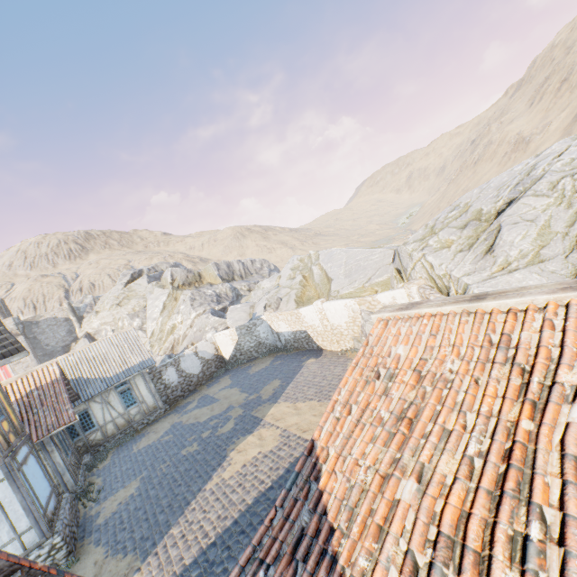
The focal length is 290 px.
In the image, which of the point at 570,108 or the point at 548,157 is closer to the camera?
the point at 548,157

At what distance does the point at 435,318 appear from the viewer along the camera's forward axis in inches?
168

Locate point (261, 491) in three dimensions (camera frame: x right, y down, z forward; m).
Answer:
(-0.84, 6.24, 8.86)

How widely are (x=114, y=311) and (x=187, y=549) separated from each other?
46115mm

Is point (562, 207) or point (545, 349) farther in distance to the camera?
point (562, 207)

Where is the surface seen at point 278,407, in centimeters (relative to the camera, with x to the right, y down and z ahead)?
(-49, 566, 1377)

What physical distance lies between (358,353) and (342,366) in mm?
10840

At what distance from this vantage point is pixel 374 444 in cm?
331

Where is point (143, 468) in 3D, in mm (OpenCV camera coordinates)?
(-6791, 8441, 13539)

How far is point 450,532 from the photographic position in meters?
2.31

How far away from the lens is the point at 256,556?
3297mm

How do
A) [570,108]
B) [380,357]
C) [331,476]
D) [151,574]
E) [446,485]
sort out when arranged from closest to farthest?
[446,485] → [331,476] → [380,357] → [151,574] → [570,108]

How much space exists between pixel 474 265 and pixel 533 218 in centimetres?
245

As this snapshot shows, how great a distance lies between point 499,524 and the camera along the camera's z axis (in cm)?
213

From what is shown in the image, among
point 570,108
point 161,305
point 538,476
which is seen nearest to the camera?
point 538,476

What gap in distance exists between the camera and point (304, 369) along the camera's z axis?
17.0m

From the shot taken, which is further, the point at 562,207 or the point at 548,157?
the point at 548,157

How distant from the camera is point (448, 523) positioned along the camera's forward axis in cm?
235

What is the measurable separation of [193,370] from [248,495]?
15173 millimetres

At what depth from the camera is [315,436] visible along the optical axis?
4.04 metres

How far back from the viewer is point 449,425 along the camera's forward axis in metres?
2.98

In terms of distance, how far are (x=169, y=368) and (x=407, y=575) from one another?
21.8 m

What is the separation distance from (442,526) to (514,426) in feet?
3.51
